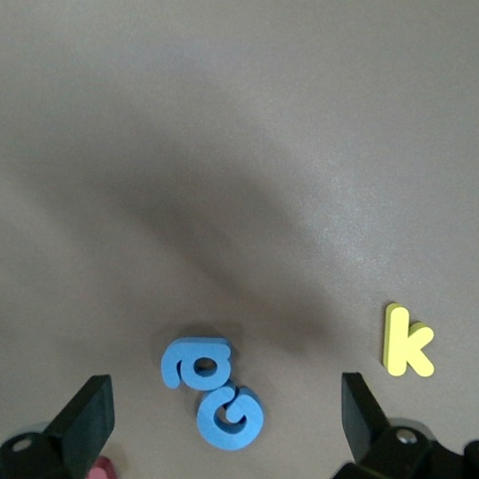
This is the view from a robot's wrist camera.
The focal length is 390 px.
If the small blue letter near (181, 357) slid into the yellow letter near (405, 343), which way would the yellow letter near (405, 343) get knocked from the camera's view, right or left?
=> right
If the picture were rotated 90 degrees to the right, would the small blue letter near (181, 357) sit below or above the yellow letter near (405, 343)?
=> above
